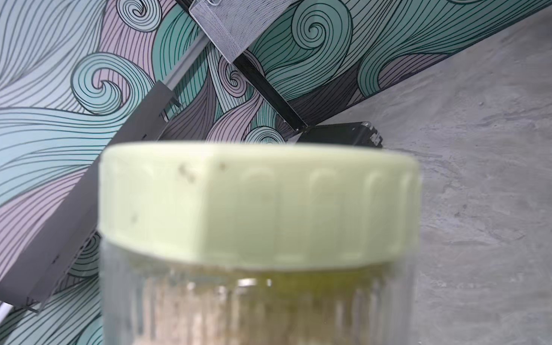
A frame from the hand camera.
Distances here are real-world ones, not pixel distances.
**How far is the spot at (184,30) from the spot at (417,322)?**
Roughly 0.770 metres

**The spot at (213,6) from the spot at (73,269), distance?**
Roughly 0.611 metres

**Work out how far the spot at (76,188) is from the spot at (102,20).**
Roughly 0.416 metres

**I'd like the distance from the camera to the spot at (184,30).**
Roughly 0.690 metres

